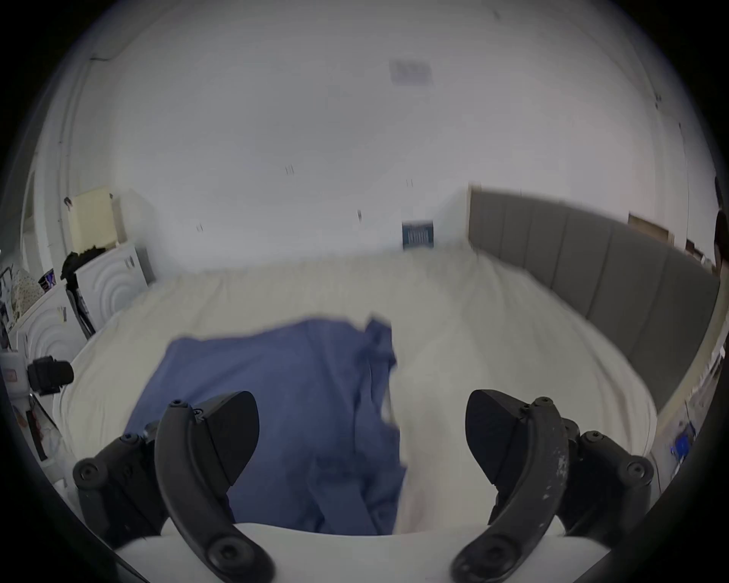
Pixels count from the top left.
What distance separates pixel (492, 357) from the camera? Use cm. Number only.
38.9
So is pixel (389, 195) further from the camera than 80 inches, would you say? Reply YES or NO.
NO.
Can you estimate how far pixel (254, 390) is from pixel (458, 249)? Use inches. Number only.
39.6
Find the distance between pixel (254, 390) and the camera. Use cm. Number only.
36.6
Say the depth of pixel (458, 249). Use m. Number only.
0.987
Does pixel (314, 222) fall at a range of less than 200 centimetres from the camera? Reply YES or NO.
YES.
